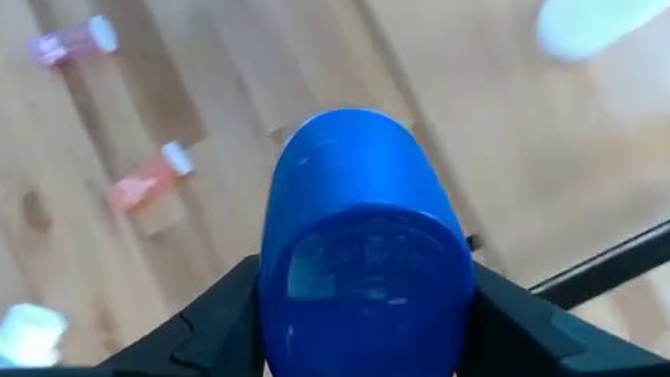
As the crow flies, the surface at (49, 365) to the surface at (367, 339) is 34 cm.
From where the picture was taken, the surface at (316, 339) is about 8 cm away.
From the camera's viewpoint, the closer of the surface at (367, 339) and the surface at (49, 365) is the surface at (367, 339).
